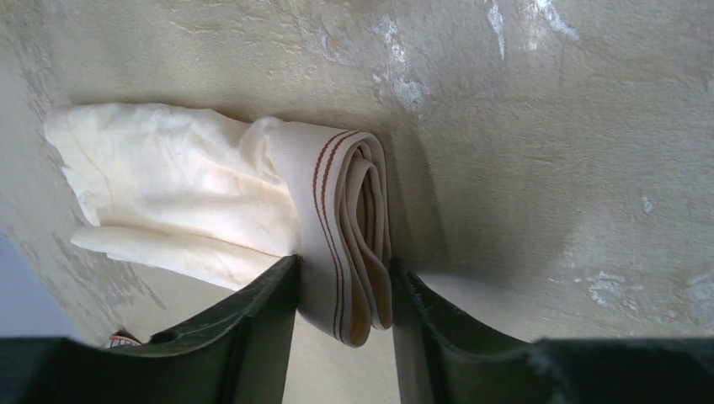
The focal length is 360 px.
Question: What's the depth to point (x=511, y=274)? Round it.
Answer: 0.13 m

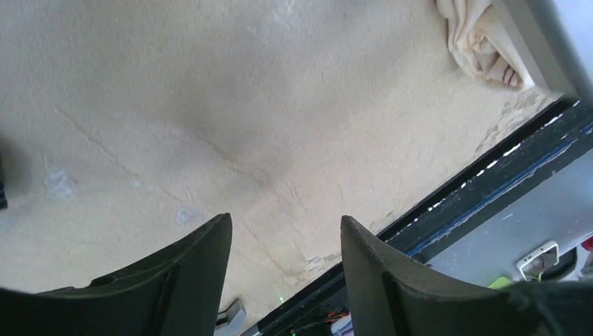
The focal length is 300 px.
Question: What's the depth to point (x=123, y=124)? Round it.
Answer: 0.14 m

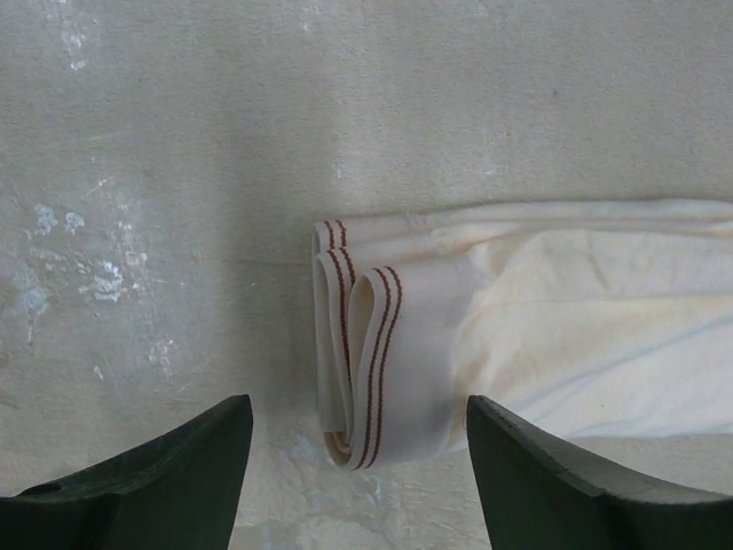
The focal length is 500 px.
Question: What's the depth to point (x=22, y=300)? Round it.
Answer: 0.15 m

